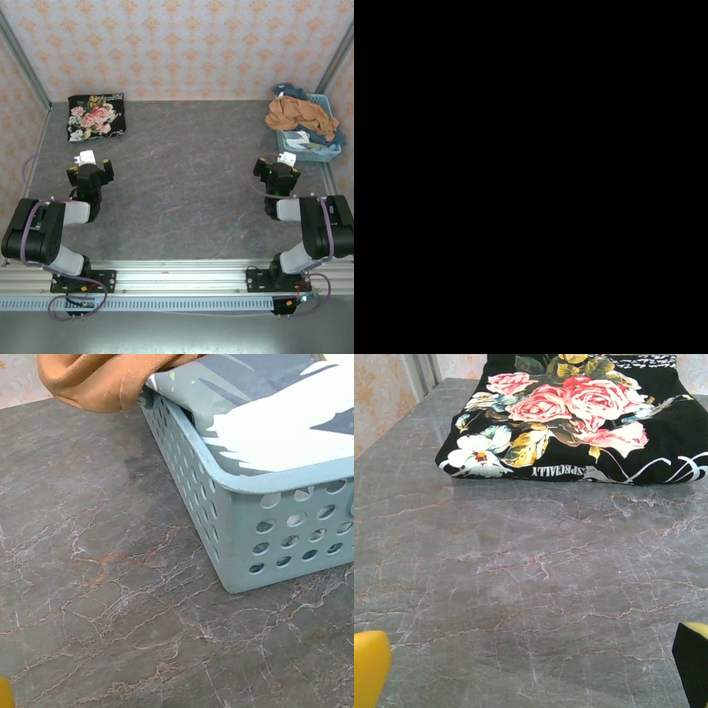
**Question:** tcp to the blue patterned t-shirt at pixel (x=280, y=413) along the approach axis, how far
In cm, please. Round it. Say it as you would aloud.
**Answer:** nine centimetres

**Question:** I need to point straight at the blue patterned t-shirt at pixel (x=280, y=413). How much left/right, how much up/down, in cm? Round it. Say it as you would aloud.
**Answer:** four centimetres to the right and six centimetres up

